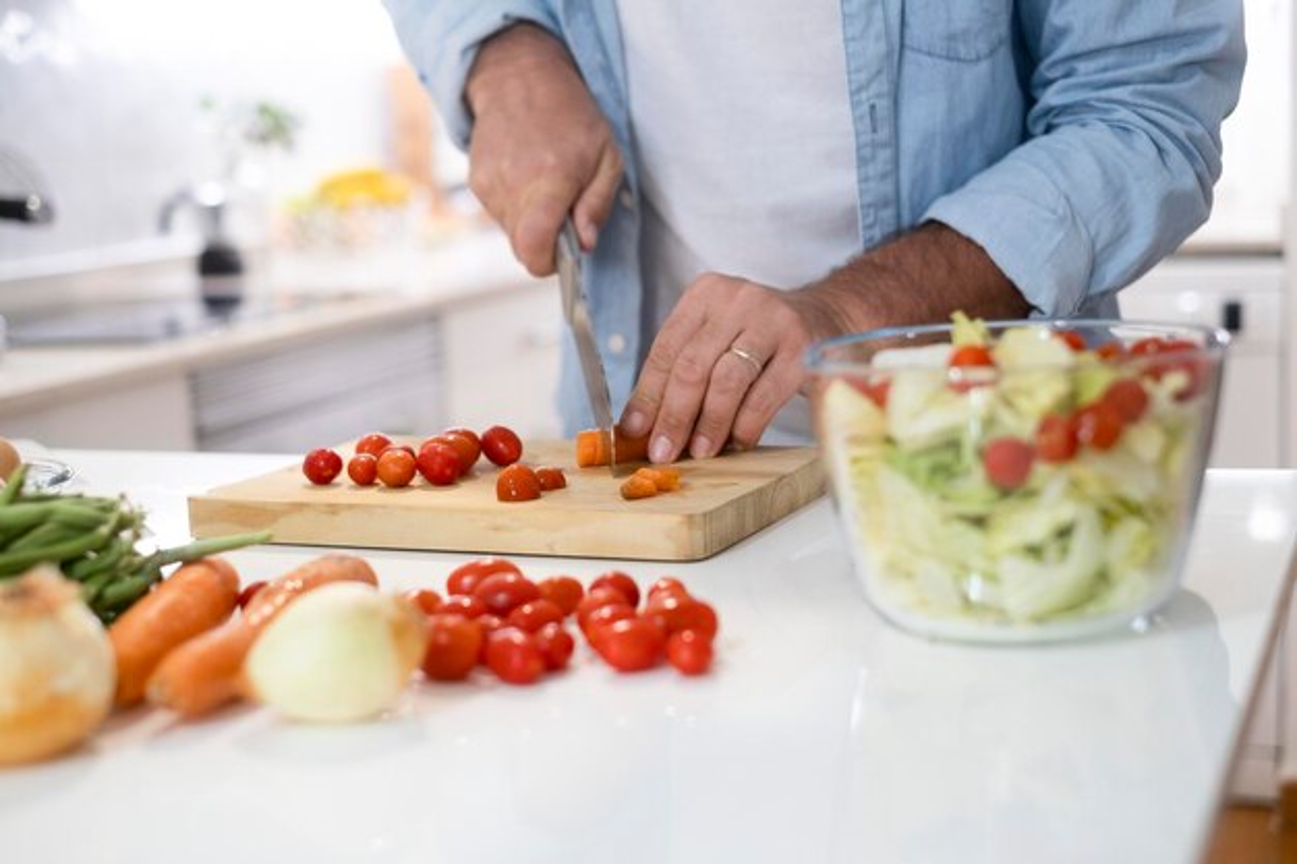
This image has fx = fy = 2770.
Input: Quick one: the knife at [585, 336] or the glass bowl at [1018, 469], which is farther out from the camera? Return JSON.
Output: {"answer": "knife"}
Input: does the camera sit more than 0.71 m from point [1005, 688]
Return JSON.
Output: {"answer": true}
